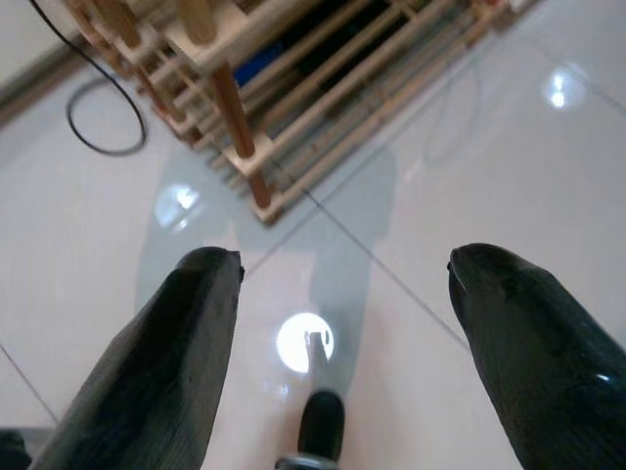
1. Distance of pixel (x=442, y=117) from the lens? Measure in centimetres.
79.4
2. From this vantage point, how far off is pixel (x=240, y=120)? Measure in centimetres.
40.1
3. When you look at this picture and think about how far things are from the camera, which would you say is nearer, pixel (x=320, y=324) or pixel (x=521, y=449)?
pixel (x=521, y=449)
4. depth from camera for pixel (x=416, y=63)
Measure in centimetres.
78.5
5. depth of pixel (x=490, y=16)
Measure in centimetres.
76.0
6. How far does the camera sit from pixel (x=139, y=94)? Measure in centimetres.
79.3
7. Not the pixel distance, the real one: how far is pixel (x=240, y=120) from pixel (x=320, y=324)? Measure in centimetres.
41.1
